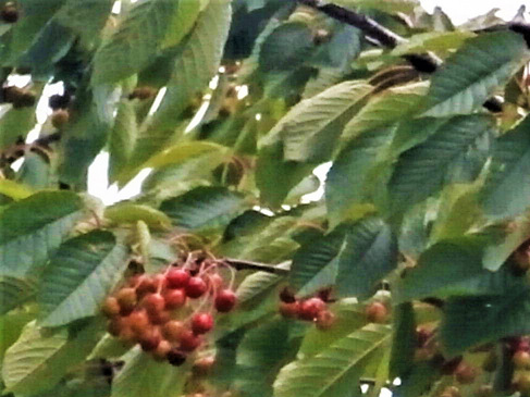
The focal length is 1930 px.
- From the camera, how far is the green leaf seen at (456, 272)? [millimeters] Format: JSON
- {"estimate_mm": 1035}
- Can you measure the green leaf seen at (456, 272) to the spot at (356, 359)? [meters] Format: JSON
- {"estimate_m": 0.109}
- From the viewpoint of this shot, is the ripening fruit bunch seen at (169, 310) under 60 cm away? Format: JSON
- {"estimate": false}
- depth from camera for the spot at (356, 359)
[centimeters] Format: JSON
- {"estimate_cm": 111.6}
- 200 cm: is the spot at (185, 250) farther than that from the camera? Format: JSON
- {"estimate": false}
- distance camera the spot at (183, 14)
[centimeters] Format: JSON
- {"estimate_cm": 105.8}
